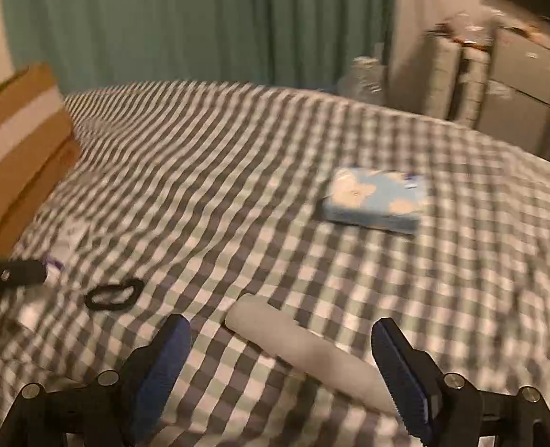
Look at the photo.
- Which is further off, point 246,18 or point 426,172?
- point 246,18
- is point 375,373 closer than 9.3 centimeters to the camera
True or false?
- false
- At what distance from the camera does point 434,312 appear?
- around 14.7 centimeters
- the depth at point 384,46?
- around 142.5 centimeters
